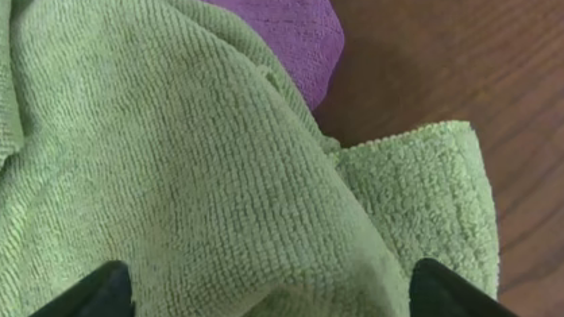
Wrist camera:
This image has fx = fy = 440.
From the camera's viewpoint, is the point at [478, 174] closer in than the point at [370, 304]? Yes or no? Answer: no
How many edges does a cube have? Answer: A cube has twelve edges.
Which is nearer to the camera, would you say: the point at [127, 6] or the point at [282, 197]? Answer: point at [282, 197]
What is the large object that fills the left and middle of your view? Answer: It is a rumpled towel or cloth.
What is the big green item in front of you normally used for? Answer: Drying or wiping things
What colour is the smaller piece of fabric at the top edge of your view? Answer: Purple
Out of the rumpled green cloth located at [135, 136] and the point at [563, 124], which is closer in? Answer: rumpled green cloth located at [135, 136]
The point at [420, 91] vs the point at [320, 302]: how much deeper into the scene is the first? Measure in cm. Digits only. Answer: 10.6
